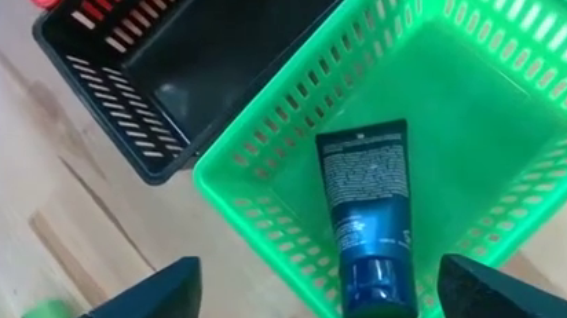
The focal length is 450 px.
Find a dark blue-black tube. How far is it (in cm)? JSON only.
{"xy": [362, 153], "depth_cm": 20.8}
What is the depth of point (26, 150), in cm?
28.1
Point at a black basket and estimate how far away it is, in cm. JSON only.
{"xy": [172, 33], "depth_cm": 26.0}
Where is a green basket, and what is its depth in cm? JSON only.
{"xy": [460, 47], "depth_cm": 21.8}
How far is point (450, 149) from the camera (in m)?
0.217
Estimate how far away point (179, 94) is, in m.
0.255
